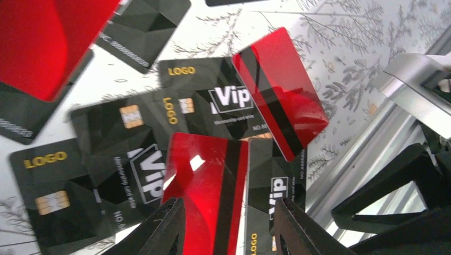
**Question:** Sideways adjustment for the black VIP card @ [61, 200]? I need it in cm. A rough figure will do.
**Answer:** Left 8 centimetres

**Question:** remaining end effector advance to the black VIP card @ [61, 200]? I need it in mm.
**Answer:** About 11 millimetres

